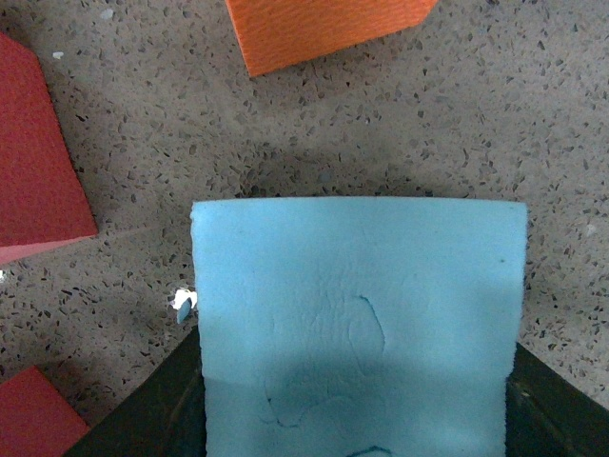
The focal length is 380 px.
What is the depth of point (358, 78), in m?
0.121
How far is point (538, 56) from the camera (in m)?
0.126
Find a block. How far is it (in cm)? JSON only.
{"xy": [360, 316], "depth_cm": 6.6}
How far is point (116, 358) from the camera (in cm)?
11.8
